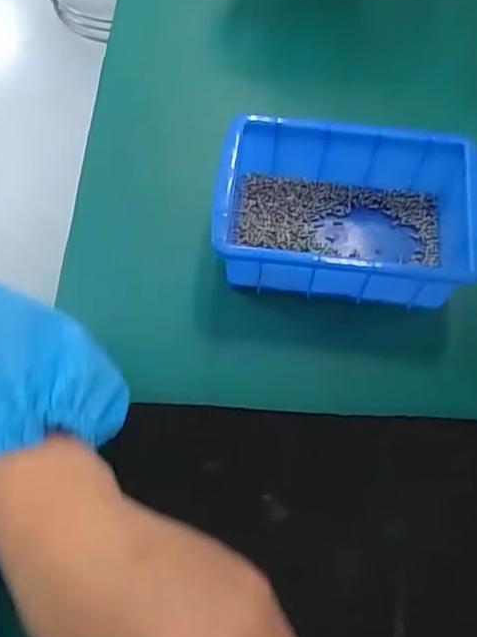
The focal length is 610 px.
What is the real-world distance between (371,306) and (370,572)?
0.15 m

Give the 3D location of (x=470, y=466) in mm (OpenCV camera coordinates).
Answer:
(119, 76, 320)

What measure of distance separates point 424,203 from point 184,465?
22.1 centimetres

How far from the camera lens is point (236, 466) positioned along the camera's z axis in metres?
0.33

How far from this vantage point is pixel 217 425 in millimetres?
334

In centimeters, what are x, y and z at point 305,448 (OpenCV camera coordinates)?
(3.6, 6.9, 33.0)

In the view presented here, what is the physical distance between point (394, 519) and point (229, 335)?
0.456 feet

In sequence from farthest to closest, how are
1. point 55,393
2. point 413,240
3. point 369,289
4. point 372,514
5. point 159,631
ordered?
point 413,240 > point 369,289 > point 372,514 > point 55,393 > point 159,631

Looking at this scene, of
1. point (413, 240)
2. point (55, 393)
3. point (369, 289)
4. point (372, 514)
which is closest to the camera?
point (55, 393)

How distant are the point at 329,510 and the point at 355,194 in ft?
0.65

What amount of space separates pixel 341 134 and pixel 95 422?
217 mm

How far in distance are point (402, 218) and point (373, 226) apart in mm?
19

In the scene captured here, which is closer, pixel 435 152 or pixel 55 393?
pixel 55 393

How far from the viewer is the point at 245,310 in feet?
1.23

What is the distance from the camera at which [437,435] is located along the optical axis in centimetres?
32.9

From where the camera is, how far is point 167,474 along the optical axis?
1.055 ft

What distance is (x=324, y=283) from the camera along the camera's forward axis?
0.35 meters

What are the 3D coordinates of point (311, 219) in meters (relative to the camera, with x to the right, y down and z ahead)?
(0.046, -0.063, 0.390)

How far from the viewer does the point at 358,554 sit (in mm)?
301

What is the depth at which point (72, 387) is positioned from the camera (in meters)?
0.26

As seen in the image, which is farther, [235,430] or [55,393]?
[235,430]

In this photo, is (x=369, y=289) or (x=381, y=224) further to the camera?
(x=381, y=224)

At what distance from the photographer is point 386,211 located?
392mm
